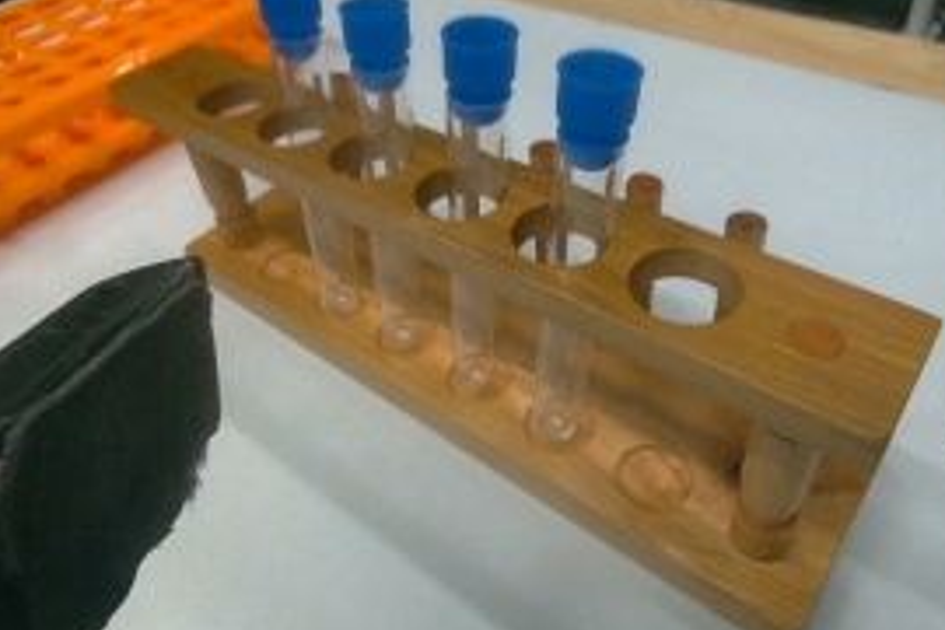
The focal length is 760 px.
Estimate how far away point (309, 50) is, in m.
0.197
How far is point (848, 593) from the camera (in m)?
0.188
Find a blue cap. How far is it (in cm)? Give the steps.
Pixel: (596, 75)
Edges: (600, 50), (600, 166)
Apparent span = 166 - 50 = 116 px
Real span ≈ 2.2 cm
Depth = focal length * real span / apparent span = 760 * 2.2 / 116 = 14.4 cm
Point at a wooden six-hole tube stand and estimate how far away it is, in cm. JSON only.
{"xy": [747, 404], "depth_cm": 13.8}
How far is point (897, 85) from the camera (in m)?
0.395
